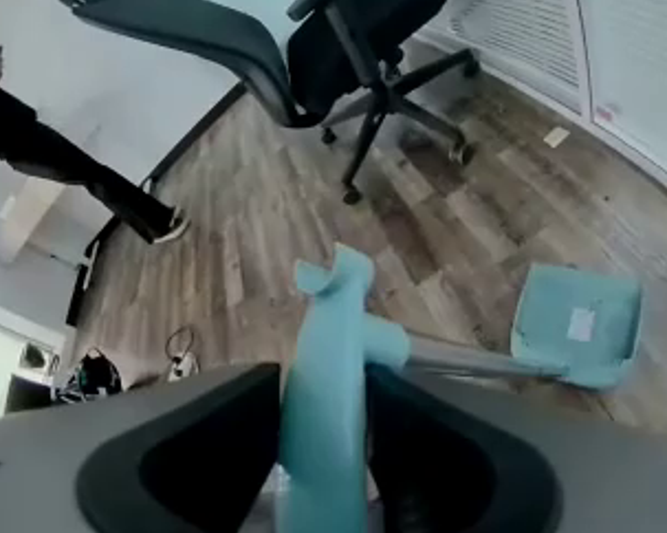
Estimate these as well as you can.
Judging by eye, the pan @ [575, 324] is 59.1 centimetres from the camera.
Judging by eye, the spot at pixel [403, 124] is 113.4 centimetres from the camera.
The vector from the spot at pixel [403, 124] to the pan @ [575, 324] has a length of 87.7 centimetres.
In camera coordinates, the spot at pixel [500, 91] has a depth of 92.2 centimetres.
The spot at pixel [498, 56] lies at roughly 86.9 centimetres from the camera.
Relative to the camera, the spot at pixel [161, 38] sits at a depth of 57.5 centimetres.
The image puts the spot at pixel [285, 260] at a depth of 122.1 centimetres.
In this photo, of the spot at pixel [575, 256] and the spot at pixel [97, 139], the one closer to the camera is the spot at pixel [575, 256].
